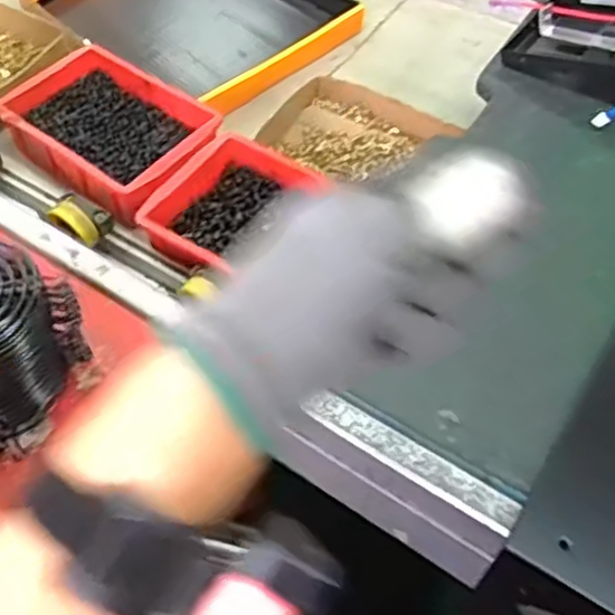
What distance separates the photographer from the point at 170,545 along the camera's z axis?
0.866ft

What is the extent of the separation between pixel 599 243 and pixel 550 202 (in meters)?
0.048

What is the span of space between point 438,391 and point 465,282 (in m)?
0.215

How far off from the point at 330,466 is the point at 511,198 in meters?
0.300

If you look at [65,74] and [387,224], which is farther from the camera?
[65,74]

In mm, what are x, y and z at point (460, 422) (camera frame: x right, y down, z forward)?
(93, 69, 500)

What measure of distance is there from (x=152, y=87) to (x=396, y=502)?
0.454m

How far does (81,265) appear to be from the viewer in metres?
0.571

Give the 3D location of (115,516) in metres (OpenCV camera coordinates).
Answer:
(-0.063, 0.068, 0.252)

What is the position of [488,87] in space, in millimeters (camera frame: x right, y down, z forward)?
(159, -198, 693)

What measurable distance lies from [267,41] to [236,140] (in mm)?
247

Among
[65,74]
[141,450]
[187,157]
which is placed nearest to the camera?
[141,450]

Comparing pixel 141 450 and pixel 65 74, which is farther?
pixel 65 74

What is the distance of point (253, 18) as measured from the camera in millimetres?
889

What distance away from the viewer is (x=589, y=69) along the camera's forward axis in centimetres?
66.4

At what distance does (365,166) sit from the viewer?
72.4 centimetres

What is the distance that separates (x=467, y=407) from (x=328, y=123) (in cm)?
35.6

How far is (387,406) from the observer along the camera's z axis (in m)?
0.508

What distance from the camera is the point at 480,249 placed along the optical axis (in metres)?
0.299

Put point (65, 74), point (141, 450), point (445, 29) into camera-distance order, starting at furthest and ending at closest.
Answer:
1. point (445, 29)
2. point (65, 74)
3. point (141, 450)

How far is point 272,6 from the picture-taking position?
0.897 meters

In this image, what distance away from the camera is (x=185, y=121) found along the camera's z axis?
72.6 centimetres
